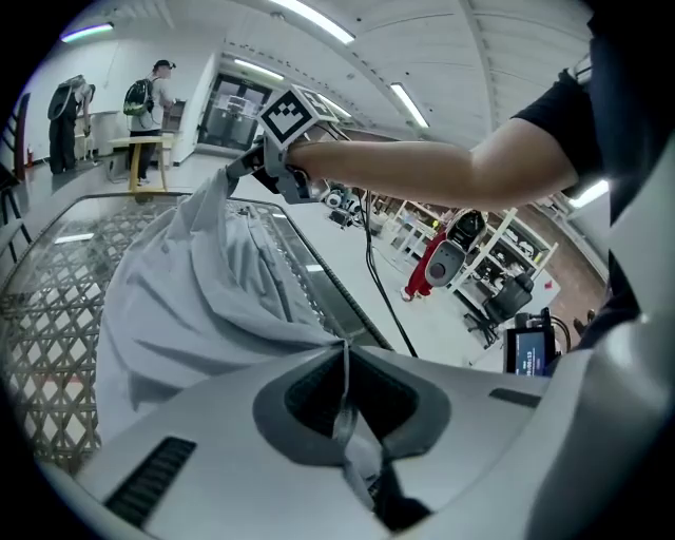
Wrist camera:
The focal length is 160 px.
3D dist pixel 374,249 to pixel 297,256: 2.41 meters
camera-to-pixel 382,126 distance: 3.87 meters
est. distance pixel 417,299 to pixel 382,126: 5.22 meters
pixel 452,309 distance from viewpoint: 2.11 meters
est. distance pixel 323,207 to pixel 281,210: 3.06 meters
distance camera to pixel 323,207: 3.29 meters
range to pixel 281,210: 0.46 meters
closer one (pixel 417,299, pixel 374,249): Pixel 417,299
